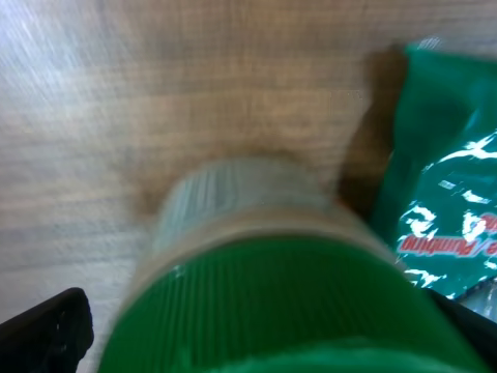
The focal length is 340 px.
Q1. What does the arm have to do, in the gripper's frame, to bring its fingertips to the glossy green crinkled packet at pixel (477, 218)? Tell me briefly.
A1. 75 mm right, 15 mm up and 23 mm forward in the hand's frame.

